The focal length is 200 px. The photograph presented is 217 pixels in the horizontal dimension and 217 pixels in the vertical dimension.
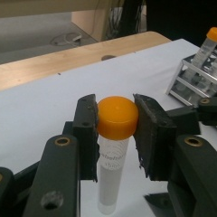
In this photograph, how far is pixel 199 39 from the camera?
3.771ft

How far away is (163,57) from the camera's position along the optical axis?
46.9 cm

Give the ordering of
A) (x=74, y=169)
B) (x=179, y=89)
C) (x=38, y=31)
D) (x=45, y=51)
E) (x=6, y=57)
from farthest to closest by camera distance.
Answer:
1. (x=38, y=31)
2. (x=45, y=51)
3. (x=6, y=57)
4. (x=179, y=89)
5. (x=74, y=169)

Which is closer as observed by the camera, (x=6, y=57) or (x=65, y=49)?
(x=6, y=57)

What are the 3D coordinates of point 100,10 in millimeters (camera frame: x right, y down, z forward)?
(-68, -842, 1679)

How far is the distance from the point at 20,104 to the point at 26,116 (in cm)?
2.7

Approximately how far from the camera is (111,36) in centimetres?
183.2

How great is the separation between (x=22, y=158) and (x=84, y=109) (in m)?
0.174

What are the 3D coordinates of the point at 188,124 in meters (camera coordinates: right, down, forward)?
(0.057, 0.011, 0.145)

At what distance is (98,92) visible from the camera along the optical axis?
33.7cm

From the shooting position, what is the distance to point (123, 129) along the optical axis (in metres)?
0.089

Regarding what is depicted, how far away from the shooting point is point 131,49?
1.695ft

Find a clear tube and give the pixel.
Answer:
(112, 172)

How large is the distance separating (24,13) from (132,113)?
152.2 centimetres

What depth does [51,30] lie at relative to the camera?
1.987m

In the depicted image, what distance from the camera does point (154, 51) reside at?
482 millimetres

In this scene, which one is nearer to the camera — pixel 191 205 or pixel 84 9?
pixel 191 205

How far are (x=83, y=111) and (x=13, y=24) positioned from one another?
2.254m
